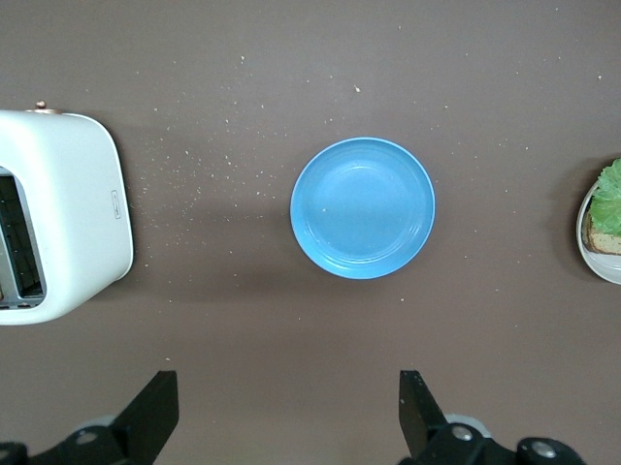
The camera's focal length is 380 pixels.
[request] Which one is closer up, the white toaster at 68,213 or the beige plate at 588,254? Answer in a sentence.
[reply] Pretty sure it's the white toaster.
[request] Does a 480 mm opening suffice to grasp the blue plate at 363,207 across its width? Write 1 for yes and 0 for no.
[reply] 1
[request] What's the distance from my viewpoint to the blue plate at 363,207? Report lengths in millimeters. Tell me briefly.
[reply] Approximately 530 mm.
